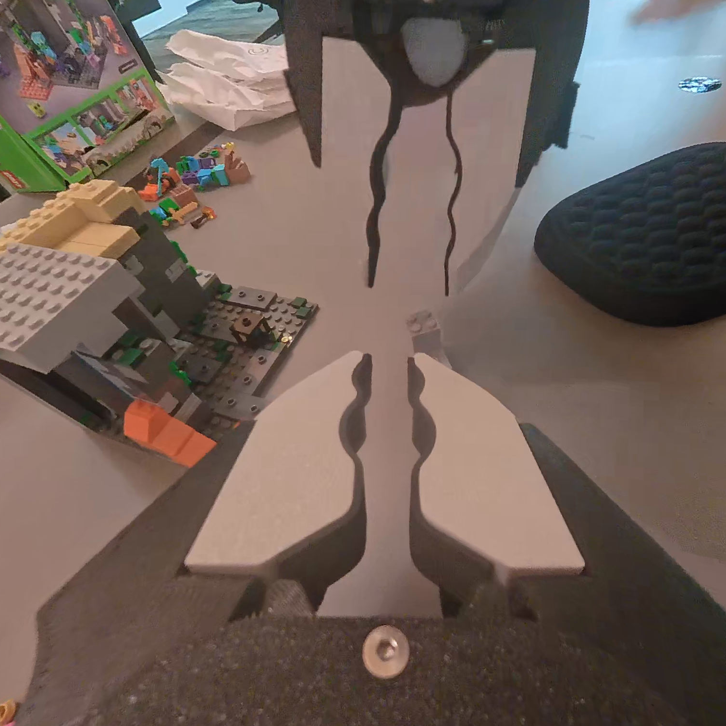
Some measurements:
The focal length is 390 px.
How much distance separates the camera from pixel (378, 507)? Answer in a sentence.
=> That's 17.6 cm.
I want to know how far pixel (426, 145) is from the camera. Tell me briefly.
=> Roughly 39.1 cm.
Compare the depth of pixel (629, 308) and pixel (392, 257). Which is farther? Tell me briefly.
=> Looks like pixel (392, 257).
Tell me how far it is between pixel (426, 145) and pixel (378, 507). Answer in a sentence.
=> My estimate is 35.8 cm.
